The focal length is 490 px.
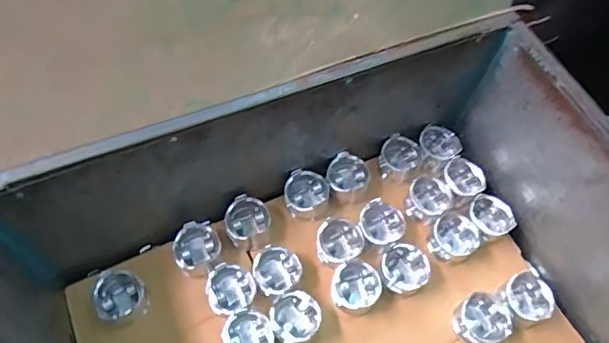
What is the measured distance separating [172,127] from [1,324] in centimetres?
28.8

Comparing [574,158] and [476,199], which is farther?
[476,199]

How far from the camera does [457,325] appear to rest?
29.56 inches

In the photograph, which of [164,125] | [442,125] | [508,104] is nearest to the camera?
[164,125]

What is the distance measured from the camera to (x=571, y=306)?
78.1 centimetres

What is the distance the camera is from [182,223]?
2.545ft

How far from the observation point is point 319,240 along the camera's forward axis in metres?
0.789

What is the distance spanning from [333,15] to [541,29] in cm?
91.0

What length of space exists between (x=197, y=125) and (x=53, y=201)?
0.661ft

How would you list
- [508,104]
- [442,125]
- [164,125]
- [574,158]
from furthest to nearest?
[442,125]
[508,104]
[574,158]
[164,125]

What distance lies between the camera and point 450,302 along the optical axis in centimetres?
77.5

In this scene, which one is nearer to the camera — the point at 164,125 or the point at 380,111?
the point at 164,125

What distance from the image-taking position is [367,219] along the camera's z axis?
819 millimetres

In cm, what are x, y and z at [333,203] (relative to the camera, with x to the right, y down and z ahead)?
(4.9, 5.5, 83.3)

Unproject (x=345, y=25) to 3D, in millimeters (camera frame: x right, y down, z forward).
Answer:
(148, -531, 1780)

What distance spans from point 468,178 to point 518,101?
0.571 feet

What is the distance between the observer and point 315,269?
0.808 meters

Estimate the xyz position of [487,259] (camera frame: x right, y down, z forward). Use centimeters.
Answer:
(30.2, 14.5, 80.6)

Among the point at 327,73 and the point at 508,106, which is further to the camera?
the point at 508,106

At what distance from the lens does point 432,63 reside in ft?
2.373

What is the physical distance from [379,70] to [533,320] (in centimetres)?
45.0

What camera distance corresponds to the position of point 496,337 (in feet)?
2.354

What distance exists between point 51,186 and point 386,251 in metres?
0.487
